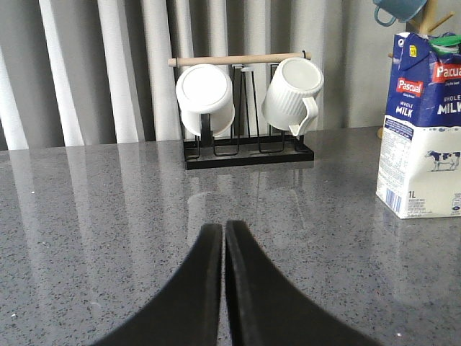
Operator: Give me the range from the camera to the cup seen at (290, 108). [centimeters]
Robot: 55.6 centimeters
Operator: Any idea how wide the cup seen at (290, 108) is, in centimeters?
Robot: 8.2 centimeters
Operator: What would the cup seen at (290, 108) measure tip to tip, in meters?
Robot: 0.117 meters
